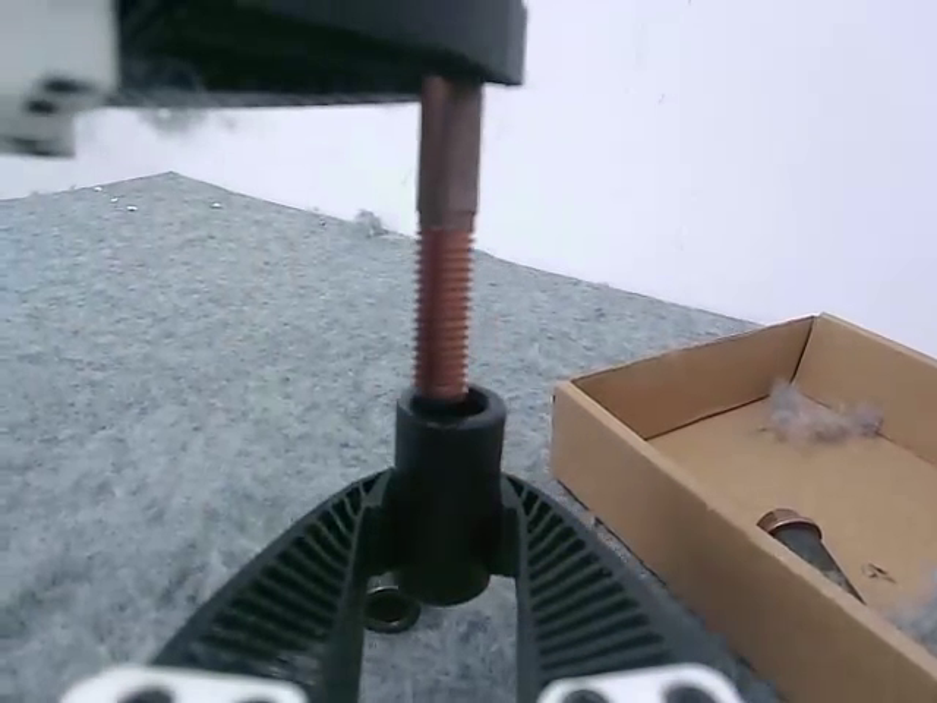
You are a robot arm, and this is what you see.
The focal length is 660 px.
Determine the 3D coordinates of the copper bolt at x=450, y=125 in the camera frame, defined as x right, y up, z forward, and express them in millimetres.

[-2, 36, 107]

